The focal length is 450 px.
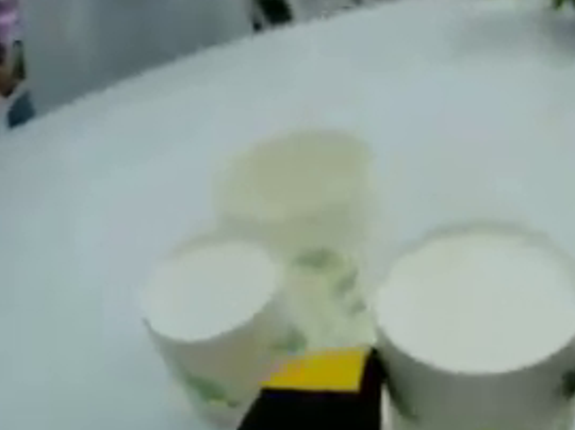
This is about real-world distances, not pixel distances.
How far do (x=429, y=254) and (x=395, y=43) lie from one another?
608 mm

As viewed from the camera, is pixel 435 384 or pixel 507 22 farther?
pixel 507 22

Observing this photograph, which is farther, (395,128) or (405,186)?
(395,128)

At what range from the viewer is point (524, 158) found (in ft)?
0.99

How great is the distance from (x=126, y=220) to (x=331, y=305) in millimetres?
241

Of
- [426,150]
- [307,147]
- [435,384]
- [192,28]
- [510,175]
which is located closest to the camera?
[435,384]

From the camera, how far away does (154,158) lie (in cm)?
46.5

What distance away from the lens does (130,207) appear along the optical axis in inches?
15.29

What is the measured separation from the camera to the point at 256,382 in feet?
0.43

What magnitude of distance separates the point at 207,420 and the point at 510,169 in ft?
0.86

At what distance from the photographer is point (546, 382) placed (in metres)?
0.08

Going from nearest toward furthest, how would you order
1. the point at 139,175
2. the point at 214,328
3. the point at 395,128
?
the point at 214,328
the point at 395,128
the point at 139,175

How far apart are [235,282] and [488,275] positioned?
0.252 feet

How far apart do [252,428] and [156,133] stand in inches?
19.24

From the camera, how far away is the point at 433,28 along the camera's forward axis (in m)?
0.69

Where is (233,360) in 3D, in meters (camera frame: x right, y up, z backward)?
(-0.018, -0.042, -0.128)

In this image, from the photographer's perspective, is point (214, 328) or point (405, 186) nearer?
point (214, 328)

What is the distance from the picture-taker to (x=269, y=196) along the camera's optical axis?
19.3 cm

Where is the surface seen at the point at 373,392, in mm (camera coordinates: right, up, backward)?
(17, -42, -100)

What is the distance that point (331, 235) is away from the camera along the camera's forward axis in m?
0.17

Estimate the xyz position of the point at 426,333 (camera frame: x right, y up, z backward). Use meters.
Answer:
(0.029, -0.026, -0.095)

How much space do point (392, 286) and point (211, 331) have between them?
5.3 cm

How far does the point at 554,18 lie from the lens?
640mm
